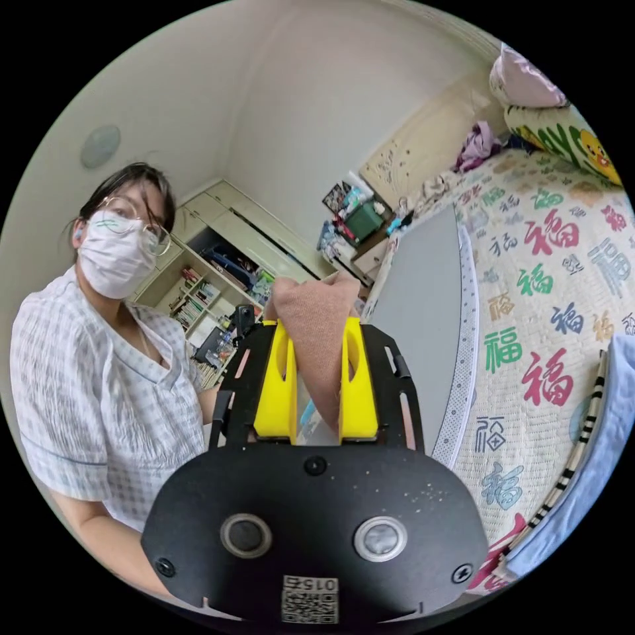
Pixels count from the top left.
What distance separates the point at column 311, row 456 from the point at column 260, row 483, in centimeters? 1.7 cm
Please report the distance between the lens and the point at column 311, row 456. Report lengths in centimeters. 4.7 cm
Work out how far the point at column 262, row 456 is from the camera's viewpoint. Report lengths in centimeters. 4.6 cm
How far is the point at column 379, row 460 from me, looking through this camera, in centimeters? 4.5 cm
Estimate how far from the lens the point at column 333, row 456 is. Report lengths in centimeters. 4.7 cm
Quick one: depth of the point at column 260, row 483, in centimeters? 4.0 cm
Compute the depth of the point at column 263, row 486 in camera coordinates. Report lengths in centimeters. 3.9 cm
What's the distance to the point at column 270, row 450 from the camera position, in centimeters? 4.8 cm
